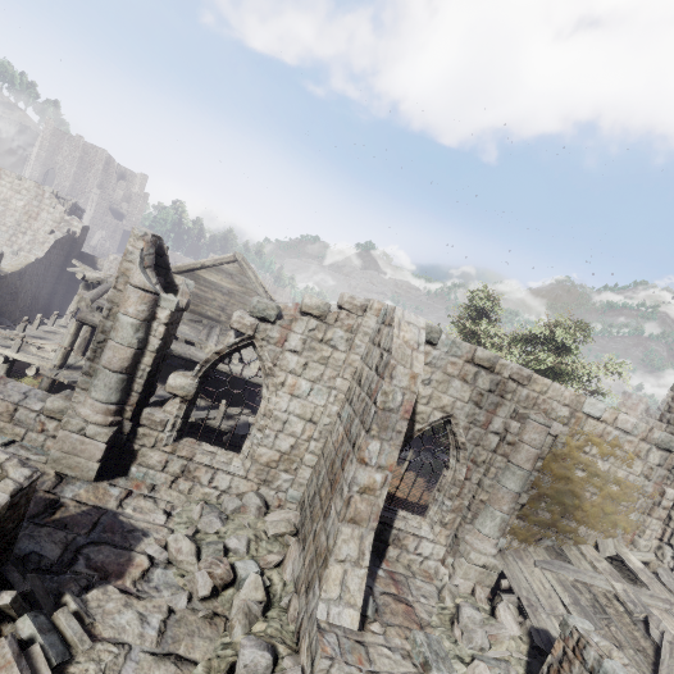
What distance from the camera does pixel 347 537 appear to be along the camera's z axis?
6.59 metres

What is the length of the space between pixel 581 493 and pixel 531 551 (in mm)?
2111

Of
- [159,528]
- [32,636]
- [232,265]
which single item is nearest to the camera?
[32,636]

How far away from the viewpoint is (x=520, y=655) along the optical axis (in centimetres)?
789

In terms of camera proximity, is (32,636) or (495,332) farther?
(495,332)

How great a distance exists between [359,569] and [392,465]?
1.78m

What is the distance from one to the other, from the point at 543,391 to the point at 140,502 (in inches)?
399

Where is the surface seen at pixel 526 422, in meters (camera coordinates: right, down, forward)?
(4.84, 2.23, 10.54)

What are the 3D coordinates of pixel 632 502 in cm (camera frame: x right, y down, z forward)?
(836, 475, 1156)

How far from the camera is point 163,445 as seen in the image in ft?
30.7

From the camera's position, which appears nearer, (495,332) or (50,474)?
(50,474)

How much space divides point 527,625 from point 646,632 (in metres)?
2.72

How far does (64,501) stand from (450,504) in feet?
29.3

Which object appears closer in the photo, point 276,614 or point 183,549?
point 276,614

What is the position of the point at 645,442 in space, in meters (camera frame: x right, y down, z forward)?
(8.54, 2.98, 11.44)

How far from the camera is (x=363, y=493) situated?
6.90m

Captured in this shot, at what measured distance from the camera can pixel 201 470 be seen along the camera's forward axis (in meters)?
9.59

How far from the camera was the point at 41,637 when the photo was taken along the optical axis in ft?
15.3

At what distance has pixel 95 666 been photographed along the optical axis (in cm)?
486

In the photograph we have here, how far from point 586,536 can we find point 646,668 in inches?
146

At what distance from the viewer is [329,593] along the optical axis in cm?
610

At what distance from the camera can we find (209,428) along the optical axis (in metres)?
17.7

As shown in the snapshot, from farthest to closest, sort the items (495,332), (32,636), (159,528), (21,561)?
(495,332) → (159,528) → (21,561) → (32,636)
